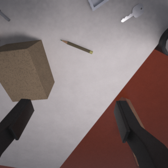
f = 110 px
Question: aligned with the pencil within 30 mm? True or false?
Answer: True

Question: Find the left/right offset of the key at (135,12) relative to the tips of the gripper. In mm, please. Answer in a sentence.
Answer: Relative to the jaws, the side-to-side position of the key at (135,12) is 138 mm to the right.

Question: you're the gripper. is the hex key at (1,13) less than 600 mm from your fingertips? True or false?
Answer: True

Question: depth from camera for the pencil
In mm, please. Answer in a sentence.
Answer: The distance between the lens and the pencil is 320 mm.

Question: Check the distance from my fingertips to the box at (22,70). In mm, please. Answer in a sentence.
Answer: The Euclidean distance from the gripper fingertips to the box at (22,70) is 229 mm.

